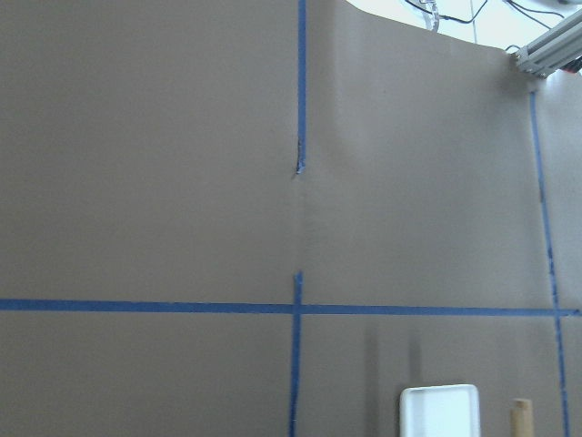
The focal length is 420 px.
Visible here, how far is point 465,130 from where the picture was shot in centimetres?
60.8

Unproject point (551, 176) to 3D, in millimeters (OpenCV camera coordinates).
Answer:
(405, -70, 657)

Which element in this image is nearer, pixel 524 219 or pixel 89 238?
pixel 89 238

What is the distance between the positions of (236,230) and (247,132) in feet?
0.377

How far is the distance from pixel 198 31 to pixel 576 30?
53.2cm

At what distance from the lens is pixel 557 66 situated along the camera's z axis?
66.5 cm

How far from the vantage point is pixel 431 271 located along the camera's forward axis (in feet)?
1.760

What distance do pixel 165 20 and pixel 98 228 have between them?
0.806ft

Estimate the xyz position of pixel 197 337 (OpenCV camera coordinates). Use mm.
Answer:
(-92, 114, 416)

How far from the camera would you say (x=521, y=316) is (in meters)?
0.577

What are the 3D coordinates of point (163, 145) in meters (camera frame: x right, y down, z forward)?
(-0.134, -0.079, 0.442)

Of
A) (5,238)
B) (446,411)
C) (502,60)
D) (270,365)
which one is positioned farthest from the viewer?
(502,60)

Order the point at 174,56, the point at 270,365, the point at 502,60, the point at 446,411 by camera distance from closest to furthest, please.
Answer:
the point at 270,365 → the point at 174,56 → the point at 446,411 → the point at 502,60

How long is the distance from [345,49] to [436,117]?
0.159 meters

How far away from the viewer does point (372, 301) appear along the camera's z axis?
1.627 feet

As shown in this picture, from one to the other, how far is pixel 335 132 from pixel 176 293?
0.269 m

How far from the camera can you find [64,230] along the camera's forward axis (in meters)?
0.391

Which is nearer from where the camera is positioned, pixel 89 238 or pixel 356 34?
pixel 89 238

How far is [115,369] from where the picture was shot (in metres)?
0.384

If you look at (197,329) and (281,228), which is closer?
(197,329)

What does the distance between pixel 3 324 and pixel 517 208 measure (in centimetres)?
63.9

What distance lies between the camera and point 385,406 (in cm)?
47.5

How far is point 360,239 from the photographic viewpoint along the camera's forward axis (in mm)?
507
